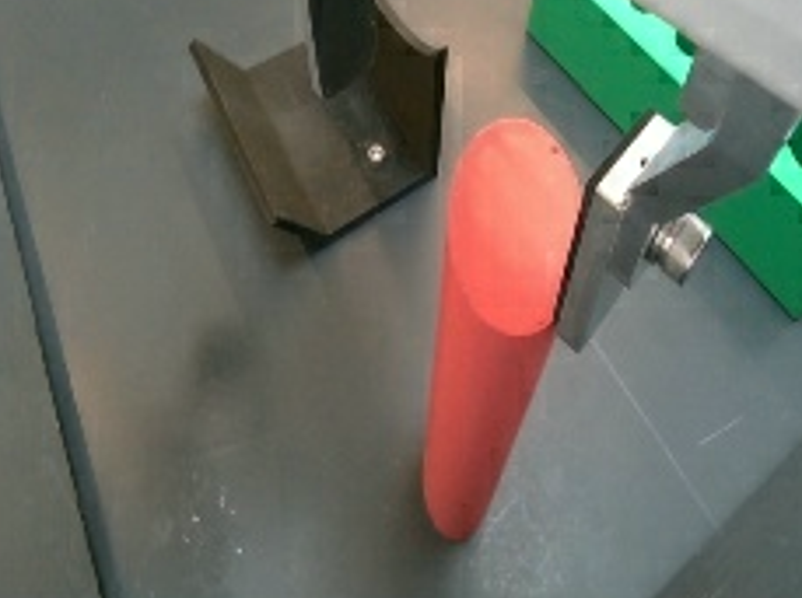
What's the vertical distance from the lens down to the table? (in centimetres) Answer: 26.1
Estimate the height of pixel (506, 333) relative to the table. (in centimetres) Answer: 15.0
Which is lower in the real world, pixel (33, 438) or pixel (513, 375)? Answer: pixel (33, 438)
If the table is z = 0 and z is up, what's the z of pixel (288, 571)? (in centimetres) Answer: 0.0
